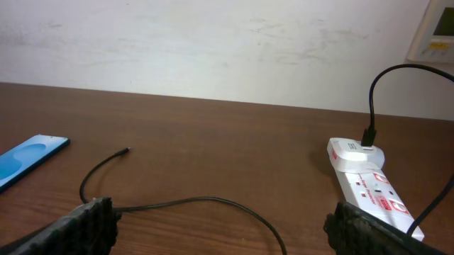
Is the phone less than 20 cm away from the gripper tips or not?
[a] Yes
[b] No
b

